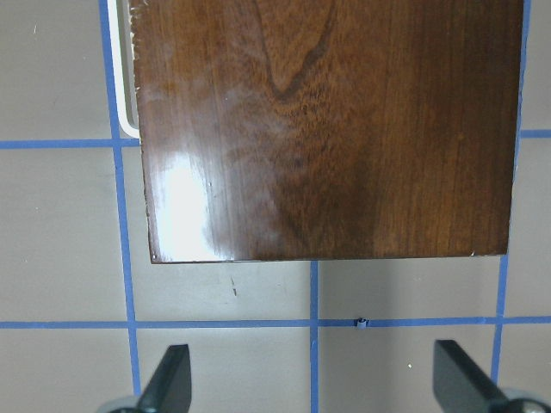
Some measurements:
Prompt: What is the distance between the camera and point (x=393, y=70)? Give it in mm.
Response: In this image, the depth of point (x=393, y=70) is roughly 265 millimeters.

Prompt: Out of point (x=314, y=316) and point (x=498, y=124), which one is the farther away?
Response: Of point (x=314, y=316) and point (x=498, y=124), the one with the larger depth is point (x=314, y=316).

Prompt: Depth of point (x=520, y=131) from the viewer? Give it in mm.
Response: The camera's distance to point (x=520, y=131) comes out to 482 millimeters.

Prompt: depth of point (x=368, y=56)
Give it in mm.
Response: The estimated depth of point (x=368, y=56) from the camera is 264 millimeters.

